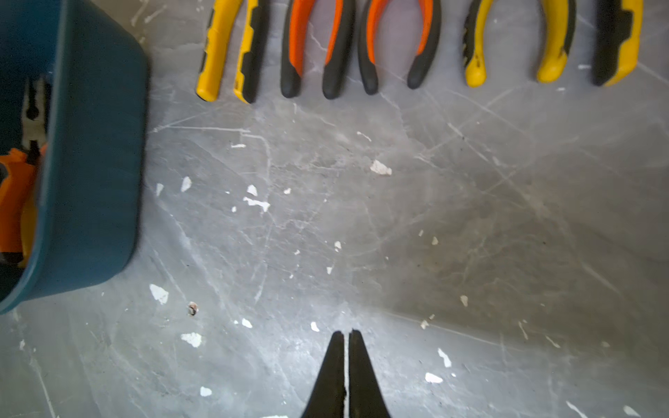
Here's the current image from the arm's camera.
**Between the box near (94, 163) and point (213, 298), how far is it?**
126 mm

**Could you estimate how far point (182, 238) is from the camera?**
199 mm

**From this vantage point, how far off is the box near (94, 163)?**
171 mm

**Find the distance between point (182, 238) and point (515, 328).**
249 mm

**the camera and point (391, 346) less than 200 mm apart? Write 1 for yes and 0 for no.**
1

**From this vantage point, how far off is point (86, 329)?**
213 mm

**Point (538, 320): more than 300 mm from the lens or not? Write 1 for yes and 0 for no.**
0

